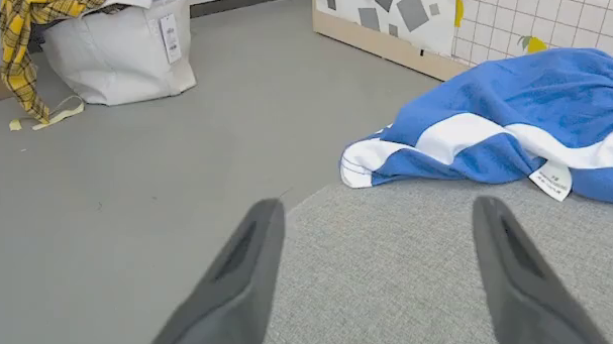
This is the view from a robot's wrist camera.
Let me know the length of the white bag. Around 12.5 inches
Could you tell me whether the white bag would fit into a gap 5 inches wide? No
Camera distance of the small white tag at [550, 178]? Around 12.8 inches
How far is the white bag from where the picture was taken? Around 43.7 inches
